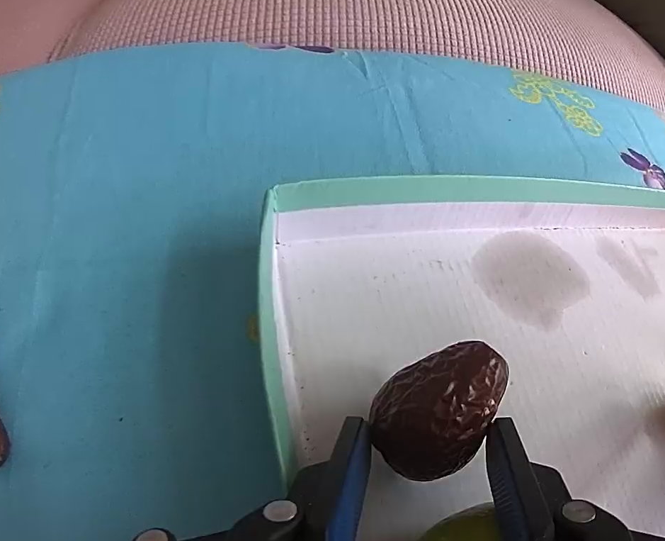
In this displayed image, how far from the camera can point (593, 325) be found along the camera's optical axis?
0.163m

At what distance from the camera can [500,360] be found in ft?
0.382

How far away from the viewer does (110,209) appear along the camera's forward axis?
6.84 inches

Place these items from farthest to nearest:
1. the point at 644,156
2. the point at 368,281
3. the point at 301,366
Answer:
the point at 644,156 > the point at 368,281 > the point at 301,366

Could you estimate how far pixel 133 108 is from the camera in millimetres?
210

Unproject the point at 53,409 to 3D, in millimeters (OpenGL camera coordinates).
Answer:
(-102, -44, -126)

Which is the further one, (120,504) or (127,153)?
(127,153)

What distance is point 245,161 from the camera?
196 mm

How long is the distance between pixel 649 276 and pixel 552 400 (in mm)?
107

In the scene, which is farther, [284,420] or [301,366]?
[301,366]

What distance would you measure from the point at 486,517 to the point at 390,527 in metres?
0.036

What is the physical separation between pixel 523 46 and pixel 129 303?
37.3 centimetres

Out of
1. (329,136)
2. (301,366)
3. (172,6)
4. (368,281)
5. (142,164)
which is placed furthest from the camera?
(172,6)

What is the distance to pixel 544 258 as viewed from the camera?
0.181 m

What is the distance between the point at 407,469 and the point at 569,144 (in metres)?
0.232

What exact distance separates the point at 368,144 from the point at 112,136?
133 mm

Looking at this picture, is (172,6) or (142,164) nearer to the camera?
(142,164)

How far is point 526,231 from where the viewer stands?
0.188 meters

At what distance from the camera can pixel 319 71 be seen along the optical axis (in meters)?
0.245

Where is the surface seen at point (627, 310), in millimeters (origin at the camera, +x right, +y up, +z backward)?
(137, -17, -170)

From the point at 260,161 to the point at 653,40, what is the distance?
2.047 ft

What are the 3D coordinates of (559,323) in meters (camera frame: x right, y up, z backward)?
(0.094, -0.021, -0.162)

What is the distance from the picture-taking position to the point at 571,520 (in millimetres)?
61
